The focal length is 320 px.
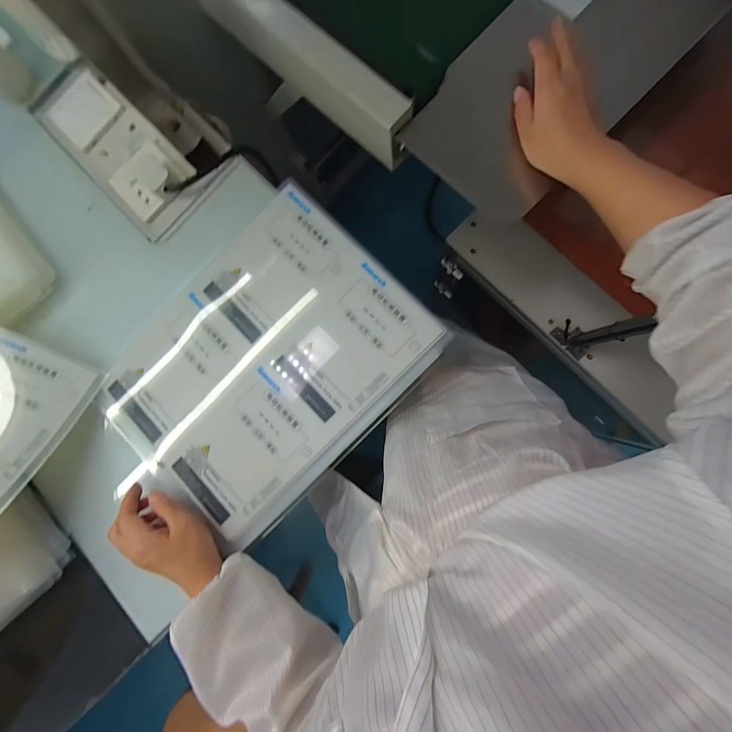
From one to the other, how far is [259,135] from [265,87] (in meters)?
0.097

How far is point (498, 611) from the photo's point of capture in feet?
0.590

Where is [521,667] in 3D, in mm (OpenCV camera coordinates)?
(73, 142, 153)

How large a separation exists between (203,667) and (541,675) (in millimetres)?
339

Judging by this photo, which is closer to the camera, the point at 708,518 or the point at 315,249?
the point at 708,518

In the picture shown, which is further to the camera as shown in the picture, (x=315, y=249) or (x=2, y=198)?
(x=2, y=198)

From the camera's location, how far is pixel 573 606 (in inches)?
6.25

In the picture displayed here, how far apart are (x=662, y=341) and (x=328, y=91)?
18.69 inches

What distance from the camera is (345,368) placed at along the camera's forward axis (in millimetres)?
390

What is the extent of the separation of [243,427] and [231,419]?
0.059 ft

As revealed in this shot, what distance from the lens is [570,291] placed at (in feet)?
2.098

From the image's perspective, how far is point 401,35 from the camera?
41.9cm

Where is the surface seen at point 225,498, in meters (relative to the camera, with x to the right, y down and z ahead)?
(-0.174, 0.163, 0.399)

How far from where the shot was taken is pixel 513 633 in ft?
0.550

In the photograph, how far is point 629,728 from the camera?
0.121 m

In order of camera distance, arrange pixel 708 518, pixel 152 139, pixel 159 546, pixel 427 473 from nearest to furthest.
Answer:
1. pixel 708 518
2. pixel 427 473
3. pixel 159 546
4. pixel 152 139

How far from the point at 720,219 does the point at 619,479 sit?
224 mm

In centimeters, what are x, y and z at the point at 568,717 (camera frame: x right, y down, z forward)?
(8.2, 14.3, 13.2)

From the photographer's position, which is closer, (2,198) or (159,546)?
(159,546)

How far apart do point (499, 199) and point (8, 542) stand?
2.946 ft

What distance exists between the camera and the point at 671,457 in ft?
0.466

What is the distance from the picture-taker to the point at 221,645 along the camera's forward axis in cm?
33.2

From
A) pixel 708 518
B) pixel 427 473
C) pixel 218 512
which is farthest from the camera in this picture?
pixel 218 512
